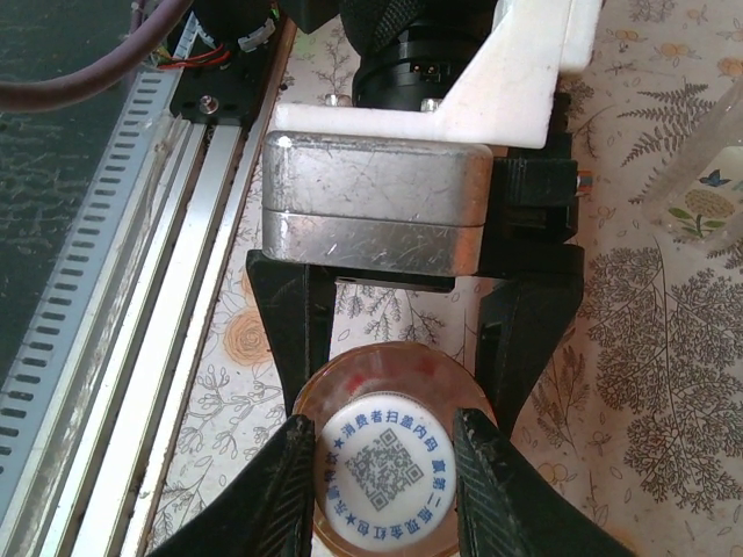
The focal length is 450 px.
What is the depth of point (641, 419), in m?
0.256
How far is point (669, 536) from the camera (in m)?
0.235
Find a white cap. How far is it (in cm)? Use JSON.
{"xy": [386, 478], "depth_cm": 8.6}
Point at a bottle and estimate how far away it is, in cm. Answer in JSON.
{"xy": [694, 200], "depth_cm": 25.4}
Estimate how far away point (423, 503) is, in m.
0.086
